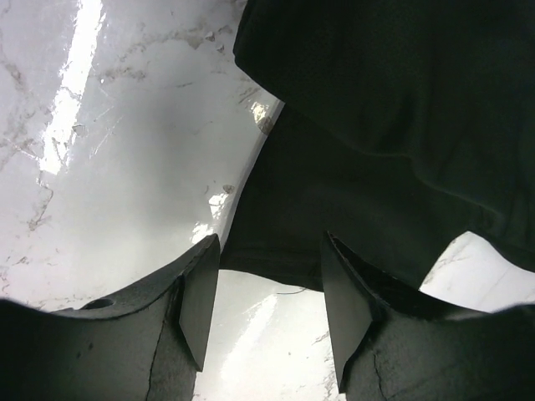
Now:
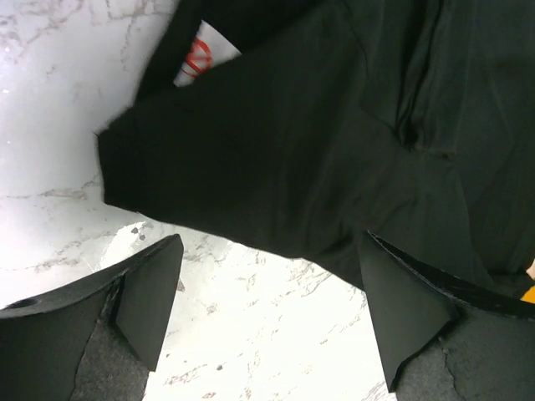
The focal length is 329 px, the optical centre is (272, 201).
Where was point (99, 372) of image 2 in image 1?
on the gripper
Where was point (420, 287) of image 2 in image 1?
on the gripper
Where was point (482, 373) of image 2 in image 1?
on the gripper
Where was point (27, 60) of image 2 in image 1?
out of view
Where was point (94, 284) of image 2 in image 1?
on the gripper
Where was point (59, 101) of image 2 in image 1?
out of view
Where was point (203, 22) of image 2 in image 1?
out of view
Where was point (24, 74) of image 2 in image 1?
out of view
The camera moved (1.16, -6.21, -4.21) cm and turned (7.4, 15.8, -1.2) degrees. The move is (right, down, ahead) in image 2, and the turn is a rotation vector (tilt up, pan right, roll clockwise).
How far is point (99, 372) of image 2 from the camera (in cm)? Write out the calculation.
In image 1: it moves with the camera, so can't triangulate
Estimated depth ≈ 7.9 cm
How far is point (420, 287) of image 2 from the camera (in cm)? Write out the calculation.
In image 1: it moves with the camera, so can't triangulate
Estimated depth ≈ 8.8 cm
